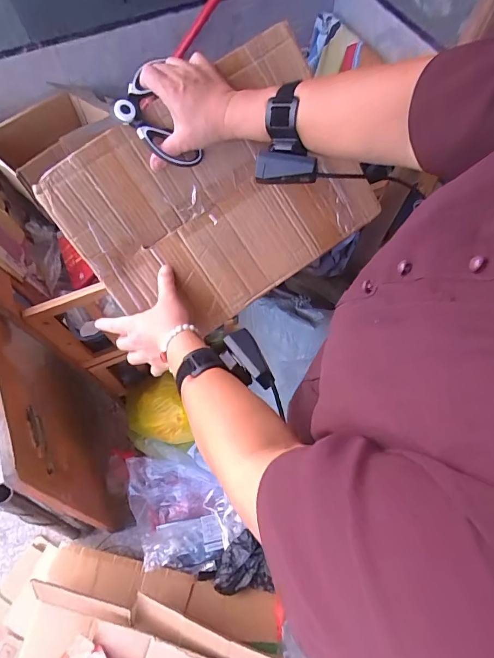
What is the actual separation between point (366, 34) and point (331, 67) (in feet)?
0.416

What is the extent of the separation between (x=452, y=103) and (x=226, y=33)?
1.091 meters

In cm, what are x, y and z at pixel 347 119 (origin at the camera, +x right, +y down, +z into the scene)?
(10.0, -20.9, 37.5)

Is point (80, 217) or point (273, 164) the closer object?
point (273, 164)

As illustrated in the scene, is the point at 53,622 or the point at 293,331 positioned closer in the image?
the point at 293,331

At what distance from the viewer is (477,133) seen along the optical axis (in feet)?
0.969

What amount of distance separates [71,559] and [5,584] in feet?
0.849

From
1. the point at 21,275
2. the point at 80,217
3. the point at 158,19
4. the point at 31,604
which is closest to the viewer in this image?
the point at 80,217

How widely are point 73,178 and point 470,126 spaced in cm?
43.2

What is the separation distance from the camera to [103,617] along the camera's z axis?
3.280 ft

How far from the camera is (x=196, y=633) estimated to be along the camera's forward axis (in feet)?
3.282

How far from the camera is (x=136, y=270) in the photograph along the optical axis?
20.07 inches

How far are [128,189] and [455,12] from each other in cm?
79.9

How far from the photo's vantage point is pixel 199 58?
47.8cm

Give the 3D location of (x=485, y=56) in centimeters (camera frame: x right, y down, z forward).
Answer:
(17.8, -20.4, 28.1)

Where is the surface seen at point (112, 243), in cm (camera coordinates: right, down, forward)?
(-17.9, -11.4, 49.7)

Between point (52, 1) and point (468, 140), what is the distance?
1074mm

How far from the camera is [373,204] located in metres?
0.554

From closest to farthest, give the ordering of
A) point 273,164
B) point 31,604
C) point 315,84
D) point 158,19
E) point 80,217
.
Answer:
1. point 315,84
2. point 273,164
3. point 80,217
4. point 158,19
5. point 31,604

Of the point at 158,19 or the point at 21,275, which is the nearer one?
the point at 21,275

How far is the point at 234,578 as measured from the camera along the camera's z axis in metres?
1.038

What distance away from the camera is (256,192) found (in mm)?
534

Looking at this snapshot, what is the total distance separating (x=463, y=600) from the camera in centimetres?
12.7
